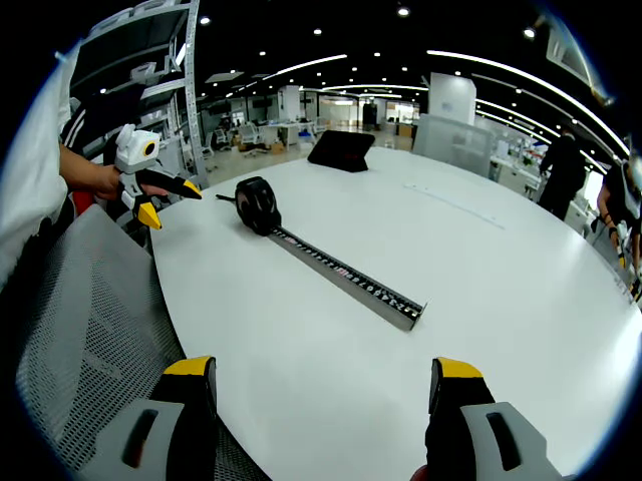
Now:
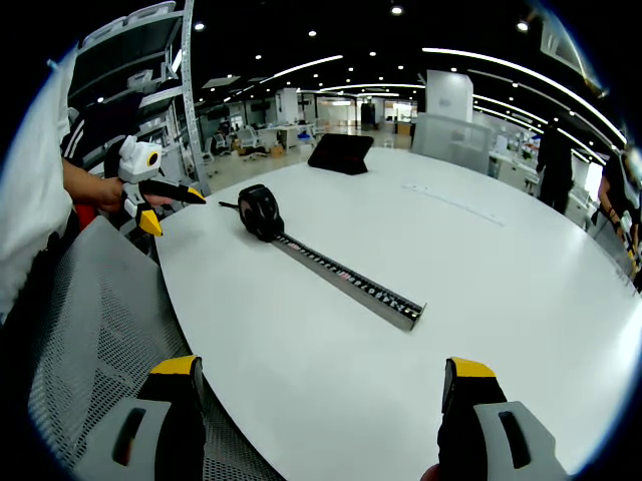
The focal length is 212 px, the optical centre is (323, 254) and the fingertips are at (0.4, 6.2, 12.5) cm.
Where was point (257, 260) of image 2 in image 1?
[254, 254]
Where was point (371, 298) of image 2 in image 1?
[370, 295]
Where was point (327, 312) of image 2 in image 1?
[323, 309]
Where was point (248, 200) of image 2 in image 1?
[245, 193]
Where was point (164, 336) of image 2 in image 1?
[154, 329]
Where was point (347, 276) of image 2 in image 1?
[345, 272]
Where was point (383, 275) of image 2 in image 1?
[383, 273]
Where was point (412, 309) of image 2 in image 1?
[412, 308]
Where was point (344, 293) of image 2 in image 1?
[342, 290]
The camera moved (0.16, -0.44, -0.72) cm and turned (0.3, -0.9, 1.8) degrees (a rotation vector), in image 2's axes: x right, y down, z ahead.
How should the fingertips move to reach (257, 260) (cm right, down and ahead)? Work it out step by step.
Match in image 1: (254, 254)
Lens distortion: small
Corrected for the turn = (254, 254) rotated by (-0.3, 0.9, -1.8) degrees = (258, 257)
Disparity in y = 257 − 260 = -3 px, too small to triangulate
Estimated depth ≈ 30.0 cm
Right of the camera ≈ -9.7 cm
Down from the camera ≈ 0.8 cm
Offset = (right, down, depth) − fingertips = (-9.7, 0.8, 30.0) − (0.4, 6.2, 12.5) = (-10.1, -5.4, 17.5) cm
If I closed now, would that point be between the fingertips? no
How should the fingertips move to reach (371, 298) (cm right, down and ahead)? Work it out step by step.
Match in image 1: (370, 295)
Lens distortion: small
Corrected for the turn = (370, 295) rotated by (-0.3, 0.9, -1.8) degrees = (375, 295)
Disparity in x = 375 − 371 = 4 px, too small to triangulate
Estimated depth ≈ 22.0 cm
Right of the camera ≈ 5.1 cm
Down from the camera ≈ 4.7 cm
Offset = (right, down, depth) − fingertips = (5.1, 4.7, 22.0) − (0.4, 6.2, 12.5) = (4.7, -1.5, 9.5) cm
If I closed now, would that point be between the fingertips? no
